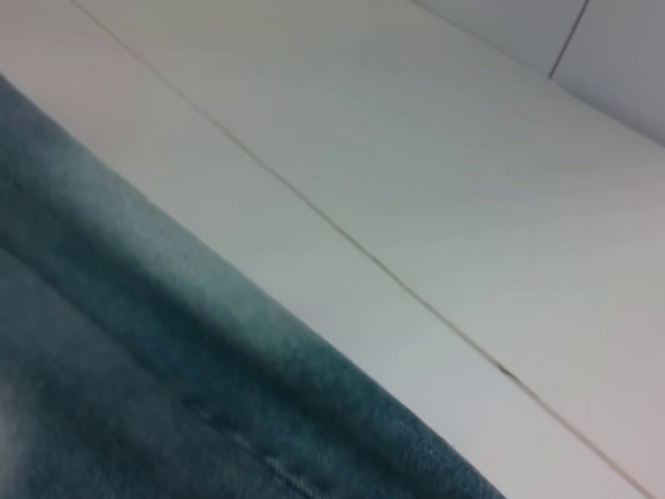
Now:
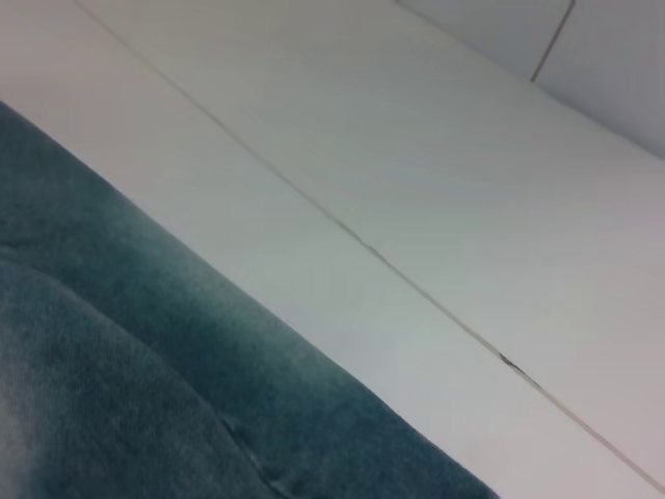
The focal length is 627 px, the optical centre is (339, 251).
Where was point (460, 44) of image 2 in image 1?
[476, 41]
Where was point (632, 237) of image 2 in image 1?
[642, 239]
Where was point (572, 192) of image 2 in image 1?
[582, 194]
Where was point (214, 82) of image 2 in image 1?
[225, 90]
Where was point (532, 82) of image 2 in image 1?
[549, 79]
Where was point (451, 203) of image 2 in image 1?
[456, 208]
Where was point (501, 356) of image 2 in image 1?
[497, 364]
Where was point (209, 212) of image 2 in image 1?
[214, 223]
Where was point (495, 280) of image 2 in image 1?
[496, 286]
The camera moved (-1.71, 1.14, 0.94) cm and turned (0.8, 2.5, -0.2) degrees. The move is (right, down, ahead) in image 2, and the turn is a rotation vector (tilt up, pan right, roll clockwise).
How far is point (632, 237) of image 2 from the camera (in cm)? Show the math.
Match in image 1: (642, 239)
Lens distortion: small
Corrected for the turn = (642, 239) rotated by (-0.8, -2.5, 0.2) degrees = (609, 249)
Parallax in x = 609 - 632 = -23 px
Pixels from centre = 609 - 339 = 270 px
Depth = (focal length · move right - pixels from centre · move ahead) / parallax = (627 · (-1.71) - 270 · 0.94) / (-23) = (-1072.17 - 253.8) / (-23) = -1325.97 / (-23) = 57.7 cm
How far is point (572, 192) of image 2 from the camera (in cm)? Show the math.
Match in image 1: (582, 194)
Lens distortion: small
Corrected for the turn = (582, 194) rotated by (-0.8, -2.5, 0.2) degrees = (551, 204)
Parallax in x = 551 - 572 = -21 px
Pixels from centre = 551 - 339 = 212 px
Depth = (focal length · move right - pixels from centre · move ahead) / parallax = (627 · (-1.71) - 212 · 0.94) / (-21) = (-1072.17 - 199.28) / (-21) = -1271.45 / (-21) = 60.5 cm
